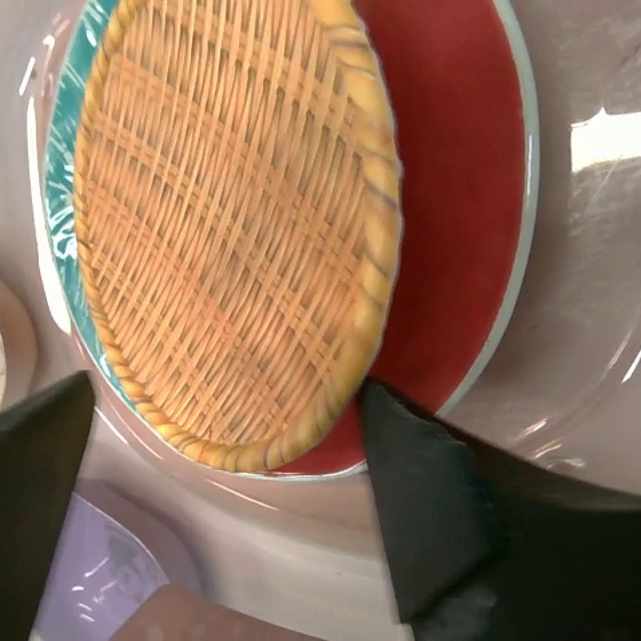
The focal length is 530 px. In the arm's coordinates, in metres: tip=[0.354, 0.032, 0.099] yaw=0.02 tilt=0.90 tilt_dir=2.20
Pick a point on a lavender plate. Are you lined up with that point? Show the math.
Lavender plate: pixel (87, 588)
Where the gripper would land if lowered straight down: (275, 367)
Offset right in the picture ≈ -0.187 m
Offset up in the picture ≈ -0.202 m
Picture right, in the arm's axes = (cos(yaw), sin(yaw)) = (cos(0.02), sin(0.02)) = (1.000, 0.020)
Picture up, in the arm's axes = (-sin(yaw), cos(yaw)) = (-0.020, 1.000)
Move = offset right × picture right + offset up × picture up = -0.187 × (1.000, 0.020) + (-0.202) × (-0.020, 1.000) = (-0.183, -0.206) m
Goal = tip + move = (0.354, 0.032) + (-0.183, -0.206) = (0.171, -0.174) m
Distance to move = √((-0.183)² + (-0.206)²) = 0.276 m
Lined up (within 0.02 m)? 0.276 ≥ 0.02, so no
